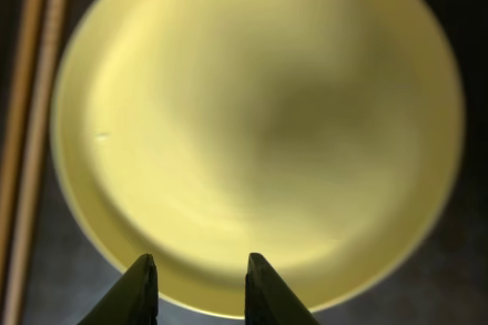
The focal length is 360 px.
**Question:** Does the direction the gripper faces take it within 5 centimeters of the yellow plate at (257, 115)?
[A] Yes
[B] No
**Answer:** [A]

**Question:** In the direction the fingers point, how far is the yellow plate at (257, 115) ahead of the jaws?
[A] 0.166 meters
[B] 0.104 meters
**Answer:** [B]

